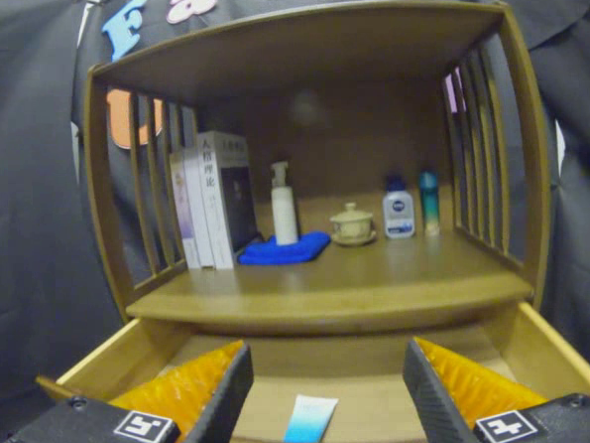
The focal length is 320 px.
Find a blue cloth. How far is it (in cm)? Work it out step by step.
Position in the image: (266, 253)
Opposite edges: (240, 255), (326, 244)
Apparent size = sqrt((326 - 240)^2 + (255 - 244)^2) = 87 px
Actual size: about 15.8 cm
Depth = focal length * actual size / apparent size = 320 * 15.8 / 87 = 58.1 cm
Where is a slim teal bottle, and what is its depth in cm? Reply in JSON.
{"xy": [428, 184], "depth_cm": 60.6}
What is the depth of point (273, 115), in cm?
62.5
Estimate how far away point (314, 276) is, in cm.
46.3
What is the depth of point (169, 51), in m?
0.30
